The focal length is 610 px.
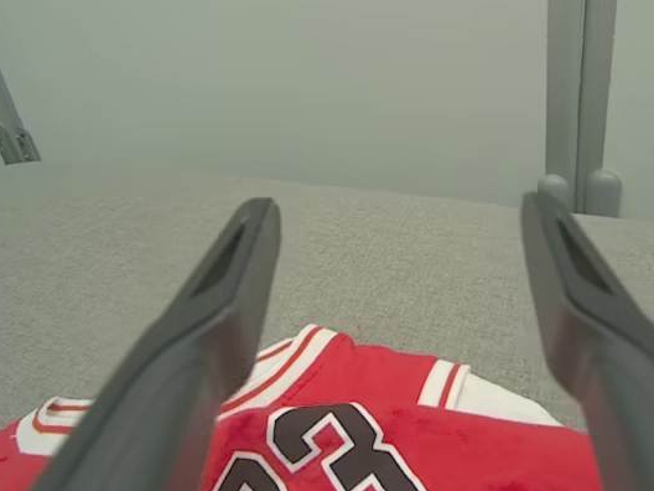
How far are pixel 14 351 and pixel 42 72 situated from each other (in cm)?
77.4

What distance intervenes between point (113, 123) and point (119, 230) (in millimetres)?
579

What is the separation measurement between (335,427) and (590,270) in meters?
0.20

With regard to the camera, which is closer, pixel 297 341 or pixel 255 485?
pixel 255 485

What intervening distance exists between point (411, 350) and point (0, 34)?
986mm

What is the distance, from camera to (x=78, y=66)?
965 mm

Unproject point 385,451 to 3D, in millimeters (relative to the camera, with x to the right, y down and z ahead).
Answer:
(24, 83, 258)

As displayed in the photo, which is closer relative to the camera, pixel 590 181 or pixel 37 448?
pixel 37 448

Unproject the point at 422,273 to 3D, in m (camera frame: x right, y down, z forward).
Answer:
(0.061, 0.017, 0.386)

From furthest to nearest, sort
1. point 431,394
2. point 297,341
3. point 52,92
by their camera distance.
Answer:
point 52,92, point 297,341, point 431,394

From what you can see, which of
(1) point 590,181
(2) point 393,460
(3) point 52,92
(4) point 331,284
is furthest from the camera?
(3) point 52,92

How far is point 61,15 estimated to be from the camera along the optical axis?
0.92 metres

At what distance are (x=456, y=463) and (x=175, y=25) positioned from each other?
75.3cm

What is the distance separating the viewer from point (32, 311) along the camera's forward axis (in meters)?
0.42

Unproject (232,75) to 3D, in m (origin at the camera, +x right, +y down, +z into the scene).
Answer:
(-0.131, -0.237, 0.837)

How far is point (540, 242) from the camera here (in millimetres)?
96

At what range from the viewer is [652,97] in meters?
0.61

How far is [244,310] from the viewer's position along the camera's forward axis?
0.09m

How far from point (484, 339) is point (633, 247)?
137 millimetres

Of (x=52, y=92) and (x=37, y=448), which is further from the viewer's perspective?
(x=52, y=92)

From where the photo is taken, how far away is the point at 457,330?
0.34 meters

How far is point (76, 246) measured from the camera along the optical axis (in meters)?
0.48

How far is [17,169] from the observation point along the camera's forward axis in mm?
661
